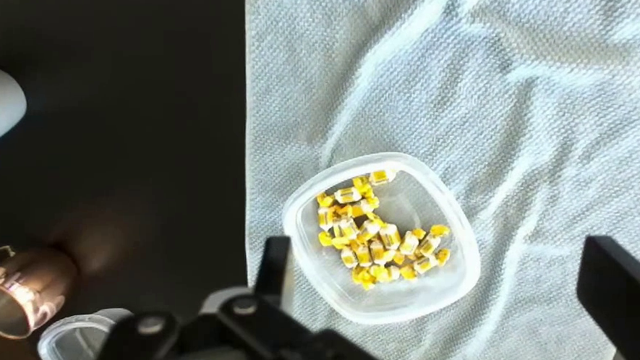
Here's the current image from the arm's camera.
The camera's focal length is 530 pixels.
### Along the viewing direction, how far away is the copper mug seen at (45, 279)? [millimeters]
Its depth is about 676 millimeters.

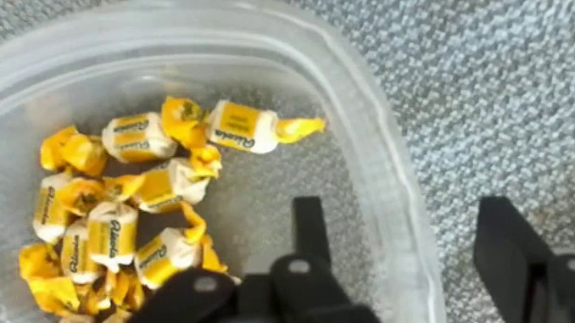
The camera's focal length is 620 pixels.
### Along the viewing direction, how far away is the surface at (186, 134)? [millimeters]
Its depth is about 210 millimeters.

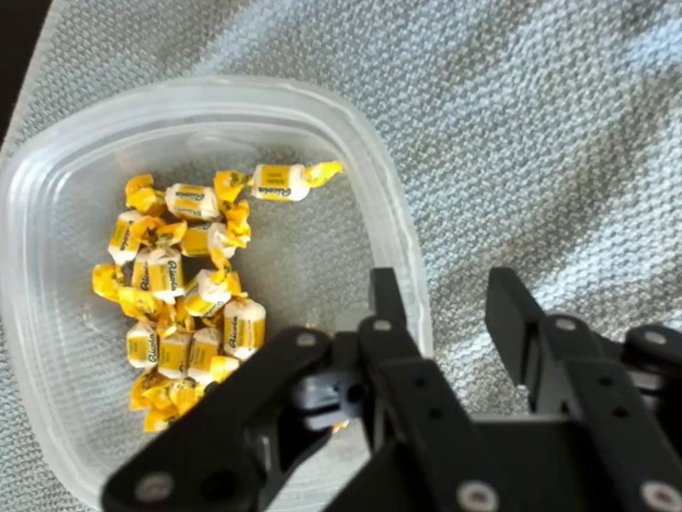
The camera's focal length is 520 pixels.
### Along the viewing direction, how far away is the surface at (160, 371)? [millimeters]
Its depth is about 245 millimeters.

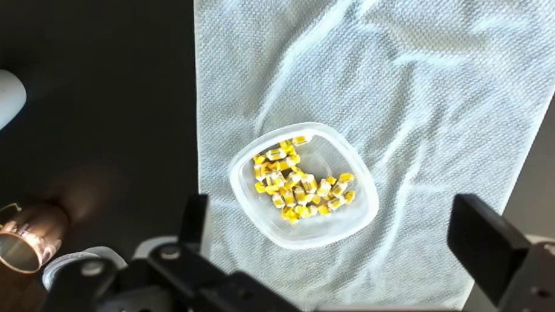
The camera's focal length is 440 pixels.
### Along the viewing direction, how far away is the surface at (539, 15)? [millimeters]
Its depth is about 468 millimeters.

